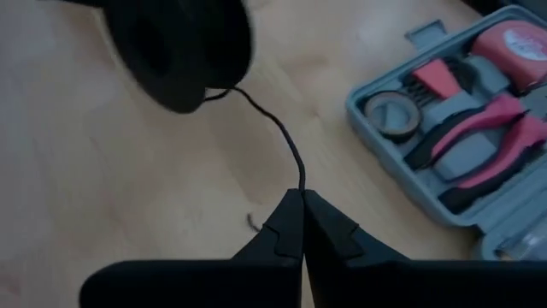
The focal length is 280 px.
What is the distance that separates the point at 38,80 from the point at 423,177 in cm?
34.3

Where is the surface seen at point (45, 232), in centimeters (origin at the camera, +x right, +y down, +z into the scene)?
(-16.6, 5.5, 19.8)

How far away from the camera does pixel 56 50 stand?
273 mm

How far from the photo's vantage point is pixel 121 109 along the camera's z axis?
0.24 m

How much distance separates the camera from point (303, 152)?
0.22 m

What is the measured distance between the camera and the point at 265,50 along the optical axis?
268 millimetres

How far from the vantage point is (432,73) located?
23.0 cm

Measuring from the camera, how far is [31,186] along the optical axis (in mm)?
212

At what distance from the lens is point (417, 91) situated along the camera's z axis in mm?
228

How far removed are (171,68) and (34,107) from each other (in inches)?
7.99

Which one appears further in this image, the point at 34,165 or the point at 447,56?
the point at 447,56

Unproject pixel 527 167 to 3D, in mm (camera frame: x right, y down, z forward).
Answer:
(174, 8, 190)

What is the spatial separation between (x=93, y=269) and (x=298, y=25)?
0.27m

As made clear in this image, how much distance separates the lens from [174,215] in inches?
7.94

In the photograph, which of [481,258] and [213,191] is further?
[213,191]

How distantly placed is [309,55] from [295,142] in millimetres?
96

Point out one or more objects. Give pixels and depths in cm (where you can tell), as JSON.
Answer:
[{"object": "thin cord", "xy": [300, 181]}, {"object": "spool", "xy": [184, 51], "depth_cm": 12.0}]
